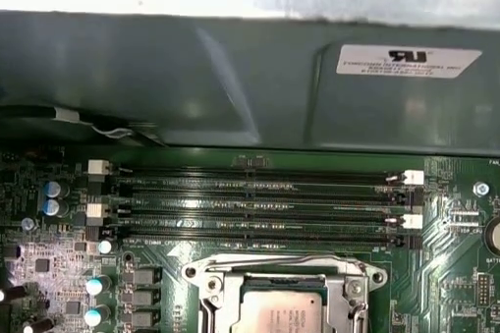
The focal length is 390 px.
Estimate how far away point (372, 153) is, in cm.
19.9
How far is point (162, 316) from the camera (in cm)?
19.4
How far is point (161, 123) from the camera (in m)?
0.171
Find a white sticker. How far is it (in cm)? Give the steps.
Pixel: (371, 60)
Edge pixels: (339, 58), (470, 64)
Apparent span = sqrt((470 - 339)^2 + (64 - 58)^2) = 131 px
Physical span: about 3.0 cm
Distance from the camera = focal length * physical span / apparent span = 390 * 3.0 / 131 = 8.9 cm
